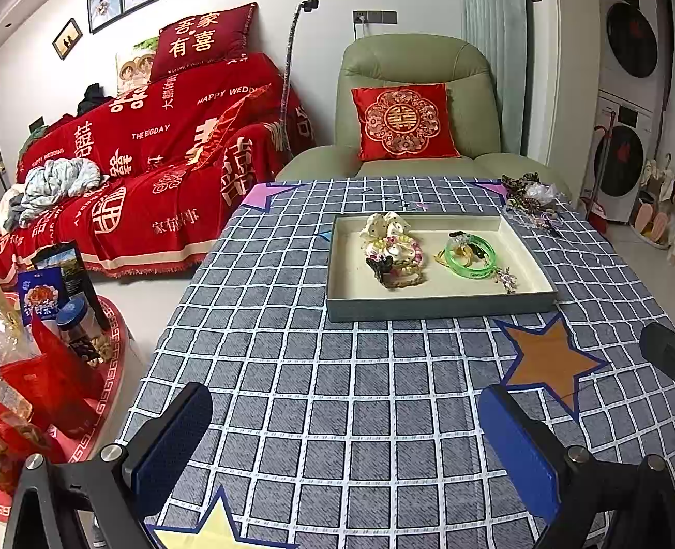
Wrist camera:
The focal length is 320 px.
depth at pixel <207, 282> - 18 inches.
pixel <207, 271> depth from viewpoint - 19 inches.
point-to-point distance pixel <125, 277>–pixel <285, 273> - 59 inches.
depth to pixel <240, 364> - 13 inches.
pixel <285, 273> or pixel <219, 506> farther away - Pixel <285, 273>.
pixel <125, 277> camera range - 59 inches.
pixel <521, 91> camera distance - 46 inches.
